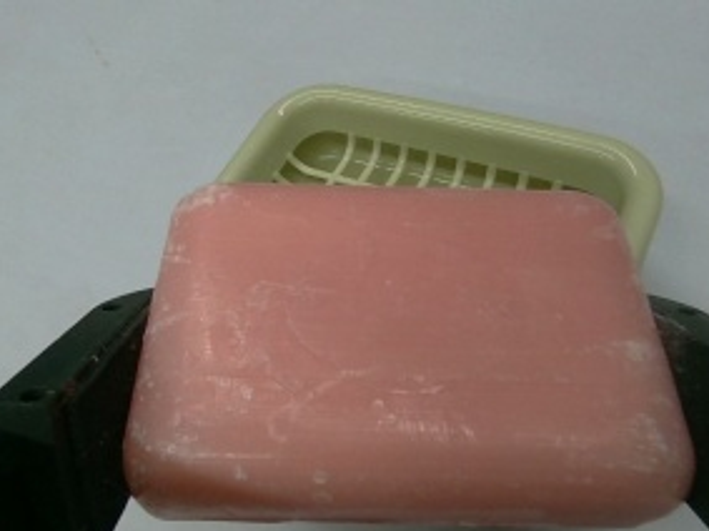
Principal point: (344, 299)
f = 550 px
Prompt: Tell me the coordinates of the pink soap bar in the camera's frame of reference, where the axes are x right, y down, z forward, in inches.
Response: (0.3, 0.3, 2.7)

